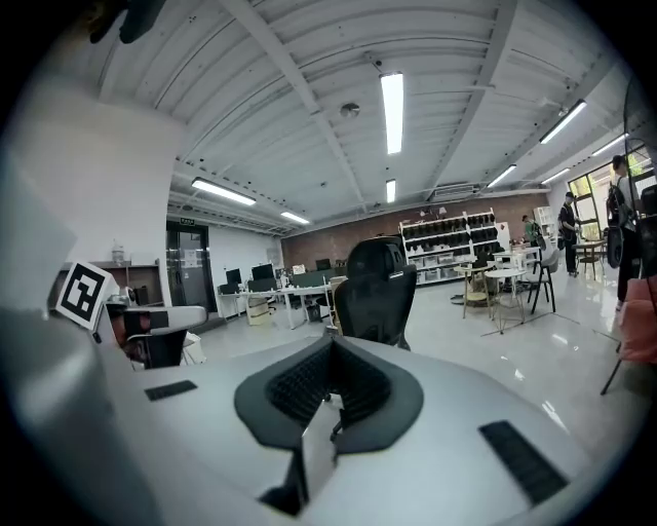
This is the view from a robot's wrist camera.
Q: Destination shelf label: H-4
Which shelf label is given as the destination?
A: The destination shelf label is H-4.
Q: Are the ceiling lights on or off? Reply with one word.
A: On
Q: Distance of the chair @ <375, 291> from the lens?
A: The chair @ <375, 291> has a depth from the camera of 62cm.
Q: Pick the farther one: point <386, 264> or point <280, 174>.
A: Ranking point <386, 264> and point <280, 174> by depth, the farther comes out as point <280, 174>.
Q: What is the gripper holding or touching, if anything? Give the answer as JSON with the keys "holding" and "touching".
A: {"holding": null, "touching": null}
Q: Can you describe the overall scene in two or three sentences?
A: This is a wide fisheye view of a bright indoor workspace with a white ceiling, long light fixtures and a shiny pale floor. A black office chair stands near the middle, with desks and monitors behind it on the left and a white shelving unit against a brownish wall. A few people are on the right side near the windows, and a black-and-white square marker is visible on the left.
Q: What distance is point <219, 136> from the camera at?
A: From where the picture was taken, point <219, 136> is about 140cm away.
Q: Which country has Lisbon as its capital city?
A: Portugal
